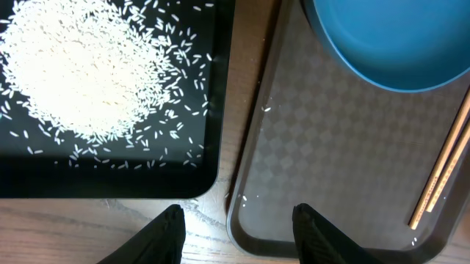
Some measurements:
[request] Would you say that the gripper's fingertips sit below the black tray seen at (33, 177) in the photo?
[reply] Yes.
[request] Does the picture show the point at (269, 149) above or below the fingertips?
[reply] In the picture, the point at (269, 149) is above the fingertips.
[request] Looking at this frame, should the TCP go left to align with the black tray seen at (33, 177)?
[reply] Yes.
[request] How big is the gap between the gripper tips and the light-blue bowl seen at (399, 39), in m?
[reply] The gap from the gripper tips to the light-blue bowl is around 0.254 meters.
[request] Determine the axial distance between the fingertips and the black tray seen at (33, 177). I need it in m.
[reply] In the pointing direction, the distance still to close between the jaws and the black tray seen at (33, 177) is 0.092 meters.
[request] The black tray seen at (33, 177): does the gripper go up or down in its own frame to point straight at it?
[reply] In the gripper's frame, pointing straight at the black tray seen at (33, 177) requires the gripper to move down.
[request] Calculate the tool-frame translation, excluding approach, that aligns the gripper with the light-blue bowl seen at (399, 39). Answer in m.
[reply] Aligning the claw with the light-blue bowl seen at (399, 39) in the gripper's own frame takes 0.165 meters right and 0.051 meters up.
